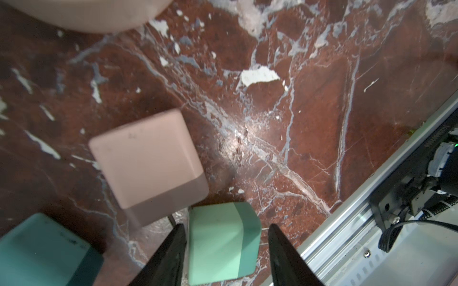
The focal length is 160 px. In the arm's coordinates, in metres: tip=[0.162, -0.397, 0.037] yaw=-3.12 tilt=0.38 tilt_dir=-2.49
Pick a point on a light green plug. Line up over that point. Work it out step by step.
Light green plug: at (223, 242)
Spot straight below the gripper: (225, 231)
Error right in the image ≈ -0.001 m
Error up in the image ≈ -0.007 m
Image right, in the arm's axes = (cos(yaw), sin(yaw)) = (cos(-3.12), sin(-3.12)) = (-1.000, -0.022)
Image up, in the arm's axes = (-sin(yaw), cos(yaw)) = (0.022, -1.000)
Move = error right × image right + error up × image up = -0.001 × (-1.000, -0.022) + (-0.007) × (0.022, -1.000) = (0.001, 0.007) m
New position = tip + move = (0.162, -0.397) + (0.001, 0.007) = (0.163, -0.390) m
Length of the move = √(0.001² + 0.007²) = 0.007 m
Already lined up (within 0.02 m)? 0.007 < 0.02, so yes
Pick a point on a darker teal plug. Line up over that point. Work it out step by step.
Darker teal plug: at (44, 250)
Spot straight below the gripper: (225, 231)
Error right in the image ≈ -0.087 m
Error up in the image ≈ 0.007 m (measured in the arm's xy plane; from this camera angle, the point appears below the landing spot)
Image right, in the arm's axes = (cos(yaw), sin(yaw)) = (cos(-3.12), sin(-3.12)) = (-1.000, -0.022)
Image up, in the arm's axes = (-sin(yaw), cos(yaw)) = (0.022, -1.000)
Move = error right × image right + error up × image up = -0.087 × (-1.000, -0.022) + 0.007 × (0.022, -1.000) = (0.087, -0.005) m
New position = tip + move = (0.162, -0.397) + (0.087, -0.005) = (0.249, -0.402) m
Length of the move = √(0.087² + (-0.005)²) = 0.087 m
Already lined up (within 0.02 m)? 0.087 ≥ 0.02, so no
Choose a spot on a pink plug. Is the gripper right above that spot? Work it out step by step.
Pink plug: at (148, 161)
Spot straight below the gripper: (225, 231)
Error right in the image ≈ -0.036 m
Error up in the image ≈ 0.047 m
Image right, in the arm's axes = (cos(yaw), sin(yaw)) = (cos(-3.12), sin(-3.12)) = (-1.000, -0.022)
Image up, in the arm's axes = (-sin(yaw), cos(yaw)) = (0.022, -1.000)
Move = error right × image right + error up × image up = -0.036 × (-1.000, -0.022) + 0.047 × (0.022, -1.000) = (0.037, -0.046) m
New position = tip + move = (0.162, -0.397) + (0.037, -0.046) = (0.199, -0.443) m
Length of the move = √(0.037² + (-0.046)²) = 0.059 m
Lined up (within 0.02 m)? 0.059 ≥ 0.02, so no
